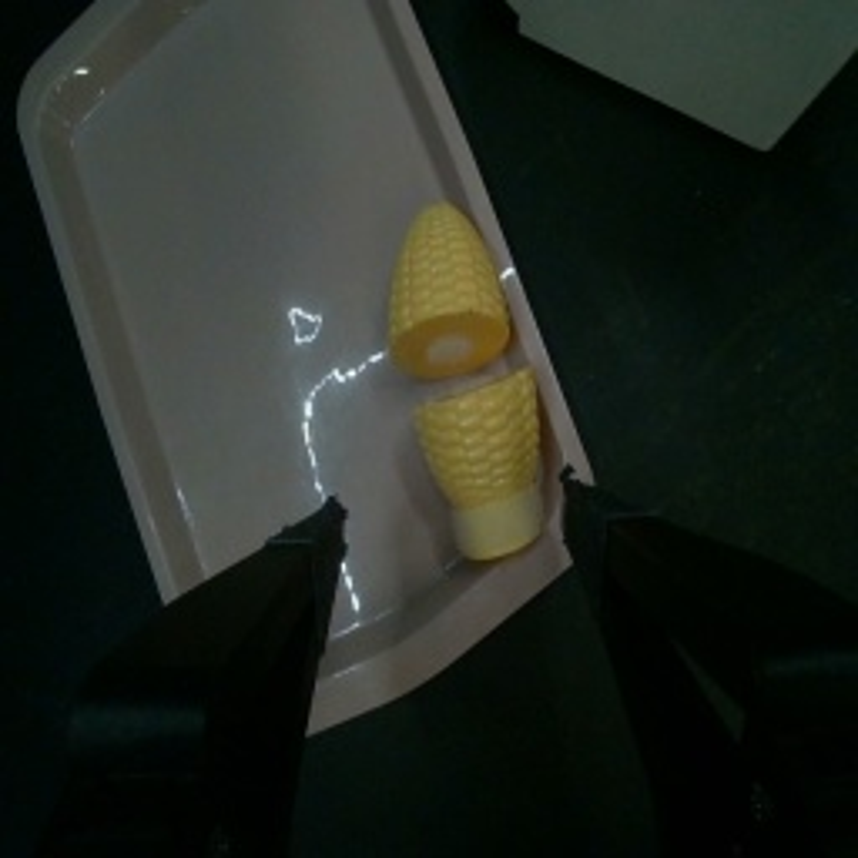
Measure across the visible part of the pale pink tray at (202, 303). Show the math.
Actual size ≈ 15.3 cm
Edge pixels: (102, 405), (508, 256)
Size in pixels = sqrt((508 - 102)^2 + (405 - 256)^2) = 432 px
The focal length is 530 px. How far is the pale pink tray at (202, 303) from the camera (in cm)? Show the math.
Depth = focal length * actual size / size in pixels = 530 * 15.3 / 432 = 18.8 cm
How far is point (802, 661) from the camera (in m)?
0.071
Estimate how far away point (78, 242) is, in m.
0.201
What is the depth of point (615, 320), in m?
0.179
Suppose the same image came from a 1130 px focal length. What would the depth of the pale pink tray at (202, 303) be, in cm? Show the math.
Depth = focal length * actual size / size in pixels = 1130 * 15.3 / 432 = 40.0 cm
